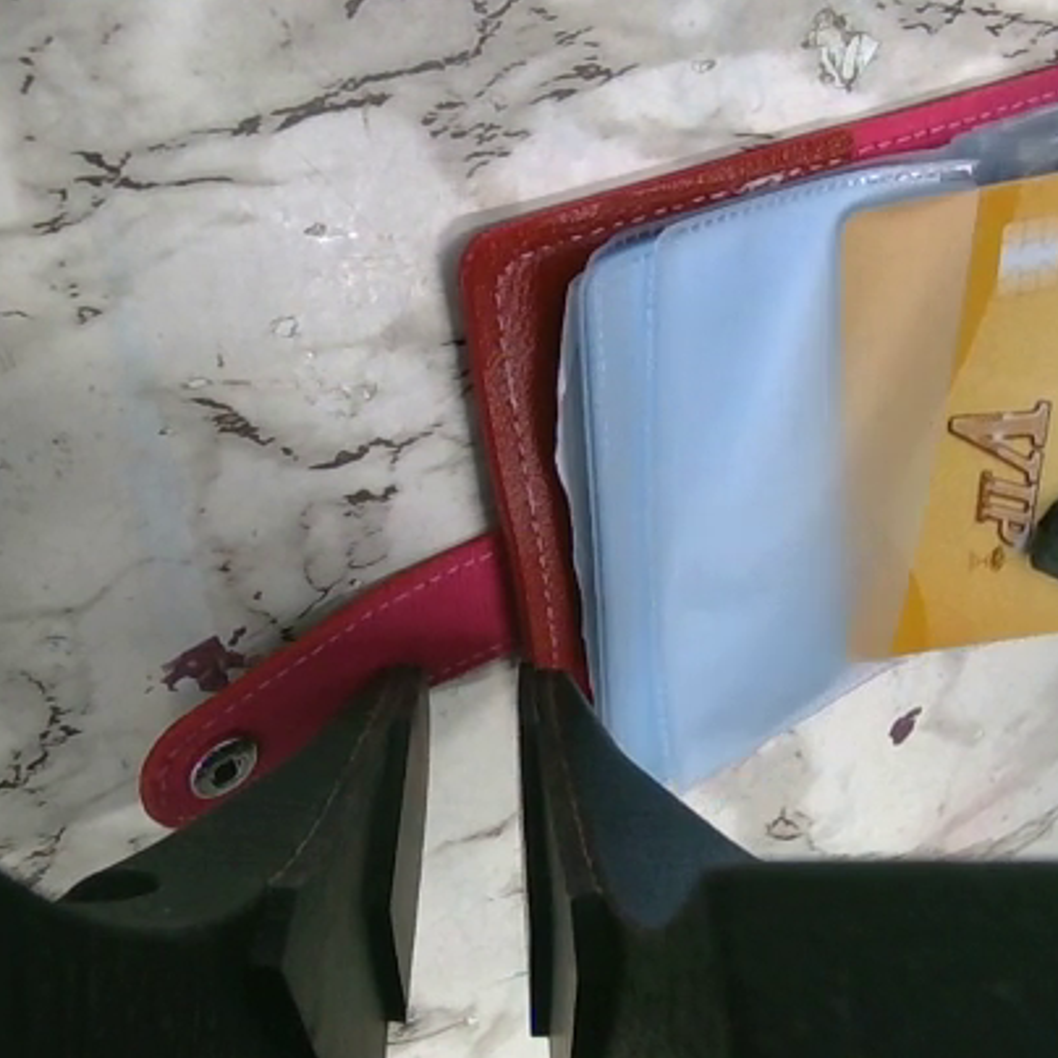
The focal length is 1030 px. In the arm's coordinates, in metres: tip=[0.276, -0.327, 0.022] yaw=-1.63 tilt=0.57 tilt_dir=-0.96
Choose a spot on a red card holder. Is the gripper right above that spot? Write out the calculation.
Red card holder: at (491, 598)
Spot straight below the gripper: (456, 667)
Error right in the picture ≈ 0.005 m
Error up in the picture ≈ 0.010 m
Picture right, in the arm's axes = (cos(yaw), sin(yaw)) = (cos(-1.63), sin(-1.63)) = (-0.059, -0.998)
Picture up, in the arm's axes = (-sin(yaw), cos(yaw)) = (0.998, -0.059)
Move = error right × picture right + error up × picture up = 0.005 × (-0.059, -0.998) + 0.010 × (0.998, -0.059) = (0.010, -0.006) m
Goal = tip + move = (0.276, -0.327) + (0.010, -0.006) = (0.286, -0.333) m
Length of the move = √(0.010² + (-0.006)²) = 0.012 m
Lined up (within 0.02 m)? 0.012 < 0.02, so yes
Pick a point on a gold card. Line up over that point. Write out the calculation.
Gold card: at (1025, 318)
Spot straight below the gripper: (456, 667)
Error right in the picture ≈ 0.084 m
Error up in the picture ≈ 0.046 m
Picture right, in the arm's axes = (cos(yaw), sin(yaw)) = (cos(-1.63), sin(-1.63)) = (-0.059, -0.998)
Picture up, in the arm's axes = (-sin(yaw), cos(yaw)) = (0.998, -0.059)
Move = error right × picture right + error up × picture up = 0.084 × (-0.059, -0.998) + 0.046 × (0.998, -0.059) = (0.041, -0.087) m
Goal = tip + move = (0.276, -0.327) + (0.041, -0.087) = (0.317, -0.414) m
Length of the move = √(0.041² + (-0.087)²) = 0.096 m
Lined up to begin with (within 0.02 m)? 0.096 ≥ 0.02, so no
